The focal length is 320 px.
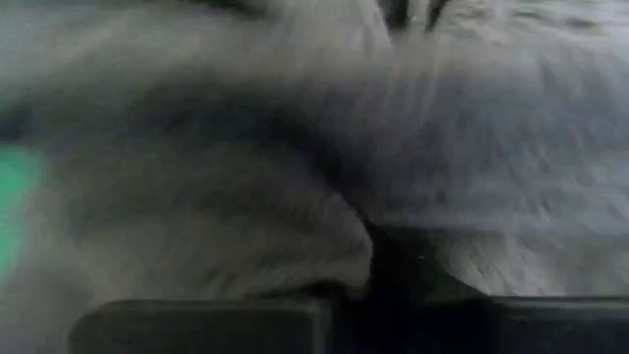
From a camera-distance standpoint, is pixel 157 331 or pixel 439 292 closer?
pixel 157 331

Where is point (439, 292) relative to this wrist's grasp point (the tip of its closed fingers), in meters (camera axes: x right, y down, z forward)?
(0.012, 0.003, -0.049)

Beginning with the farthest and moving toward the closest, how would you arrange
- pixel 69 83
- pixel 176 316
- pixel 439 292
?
pixel 69 83
pixel 439 292
pixel 176 316

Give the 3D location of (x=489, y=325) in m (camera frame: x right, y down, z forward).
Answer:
(0.019, 0.016, 0.035)

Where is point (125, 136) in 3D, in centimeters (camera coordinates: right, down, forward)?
(-5.6, -1.2, 9.2)

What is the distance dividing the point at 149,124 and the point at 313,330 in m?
0.082

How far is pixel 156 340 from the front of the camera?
35mm

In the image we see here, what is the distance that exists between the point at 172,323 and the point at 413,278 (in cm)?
4.9

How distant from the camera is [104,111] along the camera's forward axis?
3.63 inches

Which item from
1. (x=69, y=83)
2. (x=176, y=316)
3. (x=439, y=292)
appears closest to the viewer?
(x=176, y=316)

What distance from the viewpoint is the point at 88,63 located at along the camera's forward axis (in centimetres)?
9.2

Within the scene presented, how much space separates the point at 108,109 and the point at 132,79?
11 millimetres

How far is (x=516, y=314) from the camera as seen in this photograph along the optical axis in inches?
1.35

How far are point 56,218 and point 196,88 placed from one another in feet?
0.182

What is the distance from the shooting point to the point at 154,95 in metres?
0.092

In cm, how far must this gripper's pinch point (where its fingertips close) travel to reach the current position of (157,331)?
8.0

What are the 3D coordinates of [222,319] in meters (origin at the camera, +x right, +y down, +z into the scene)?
(-0.010, 0.015, 0.034)

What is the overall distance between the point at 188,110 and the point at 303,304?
0.248 ft

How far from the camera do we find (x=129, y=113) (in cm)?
9.2

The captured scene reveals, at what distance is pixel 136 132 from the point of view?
3.63 inches

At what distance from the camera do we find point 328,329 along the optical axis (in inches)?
1.37

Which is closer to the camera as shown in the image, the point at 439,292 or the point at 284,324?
the point at 284,324

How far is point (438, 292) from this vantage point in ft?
0.196

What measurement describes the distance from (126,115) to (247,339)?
8.3 cm
